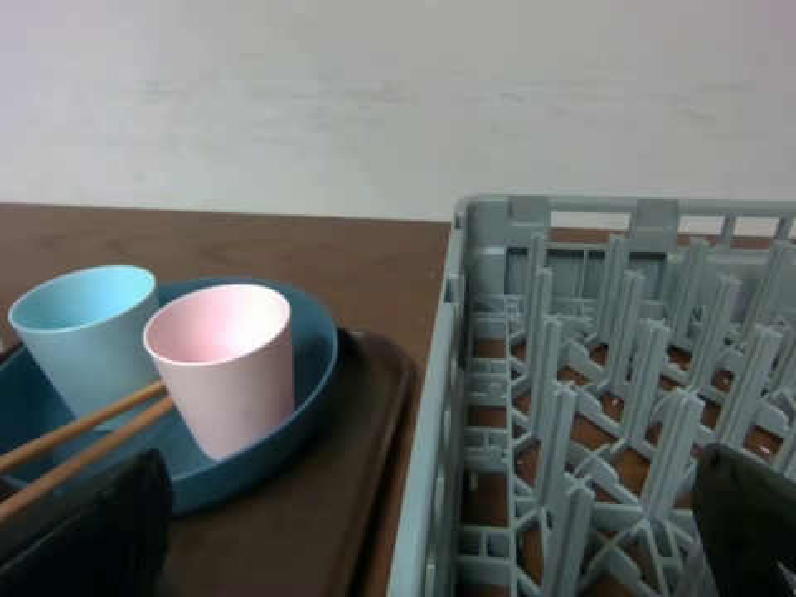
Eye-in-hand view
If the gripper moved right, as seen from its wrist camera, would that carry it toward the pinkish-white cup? no
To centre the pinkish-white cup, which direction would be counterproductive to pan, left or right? right
